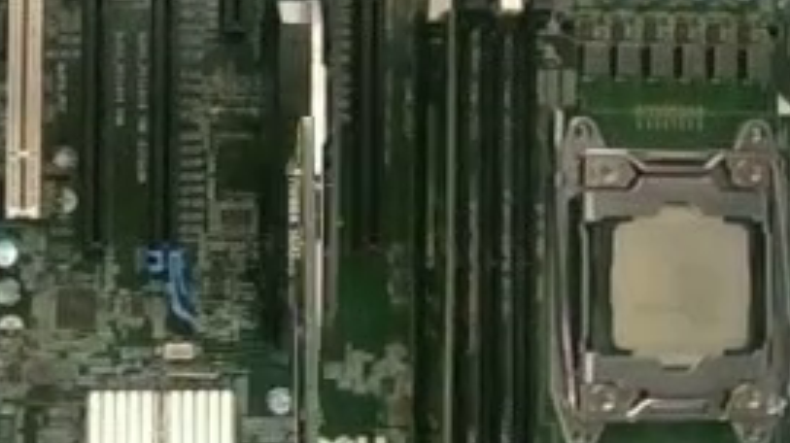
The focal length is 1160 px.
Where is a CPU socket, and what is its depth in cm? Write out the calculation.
Position in the image: (671, 310)
Opposite edges: (676, 153), (676, 421)
Size in pixels = 421 − 153 = 268 px
Actual size ≈ 8.2 cm
Depth = focal length × actual size / size in pixels = 1160 × 8.2 / 268 = 35.5 cm
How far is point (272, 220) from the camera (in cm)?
33.8
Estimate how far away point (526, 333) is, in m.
0.351
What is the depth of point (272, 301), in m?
0.341
